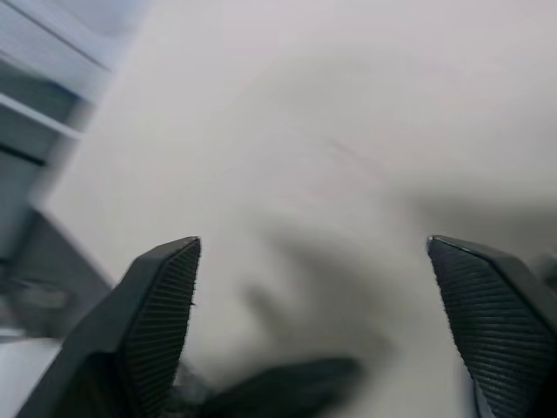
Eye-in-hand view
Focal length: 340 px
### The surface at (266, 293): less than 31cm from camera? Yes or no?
Yes.

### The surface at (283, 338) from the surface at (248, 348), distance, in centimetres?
Estimated: 2.6cm.

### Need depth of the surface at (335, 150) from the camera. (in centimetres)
The camera is 21.0cm from the surface at (335, 150).

